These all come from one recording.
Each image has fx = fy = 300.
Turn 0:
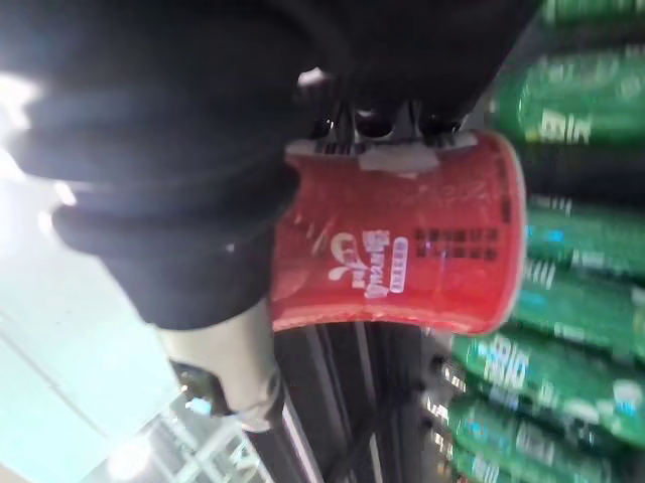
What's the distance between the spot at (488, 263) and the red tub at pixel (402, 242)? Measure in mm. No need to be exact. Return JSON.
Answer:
{"answer_mm": 27}
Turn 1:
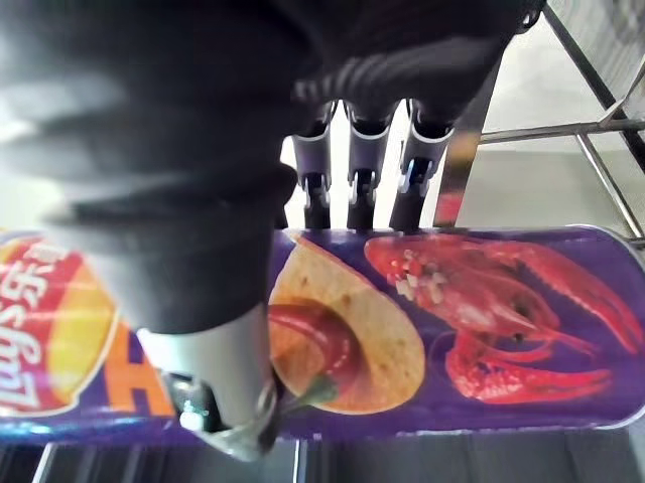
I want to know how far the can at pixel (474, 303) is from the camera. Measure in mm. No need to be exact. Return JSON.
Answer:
{"answer_mm": 98}
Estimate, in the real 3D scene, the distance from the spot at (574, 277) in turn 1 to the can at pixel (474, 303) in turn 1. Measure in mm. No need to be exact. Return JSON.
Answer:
{"answer_mm": 36}
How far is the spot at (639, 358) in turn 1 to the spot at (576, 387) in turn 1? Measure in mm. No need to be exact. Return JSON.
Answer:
{"answer_mm": 23}
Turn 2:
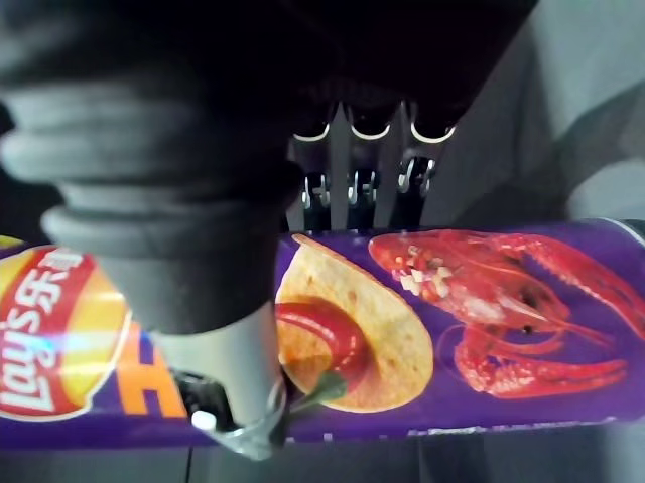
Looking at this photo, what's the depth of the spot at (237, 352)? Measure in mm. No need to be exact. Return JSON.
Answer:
{"answer_mm": 64}
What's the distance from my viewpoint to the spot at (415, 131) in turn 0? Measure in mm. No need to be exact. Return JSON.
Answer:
{"answer_mm": 146}
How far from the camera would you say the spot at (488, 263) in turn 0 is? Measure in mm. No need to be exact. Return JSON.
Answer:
{"answer_mm": 97}
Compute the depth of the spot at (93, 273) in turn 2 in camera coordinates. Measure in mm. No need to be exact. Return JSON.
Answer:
{"answer_mm": 92}
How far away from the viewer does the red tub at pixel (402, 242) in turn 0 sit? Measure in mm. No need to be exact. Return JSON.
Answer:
{"answer_mm": 99}
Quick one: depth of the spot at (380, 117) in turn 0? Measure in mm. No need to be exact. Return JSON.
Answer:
{"answer_mm": 133}
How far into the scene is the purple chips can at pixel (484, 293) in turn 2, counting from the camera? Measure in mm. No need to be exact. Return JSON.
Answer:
{"answer_mm": 94}
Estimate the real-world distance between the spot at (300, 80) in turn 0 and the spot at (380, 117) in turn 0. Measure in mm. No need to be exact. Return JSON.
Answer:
{"answer_mm": 81}
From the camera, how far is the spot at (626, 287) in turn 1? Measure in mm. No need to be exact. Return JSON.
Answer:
{"answer_mm": 100}
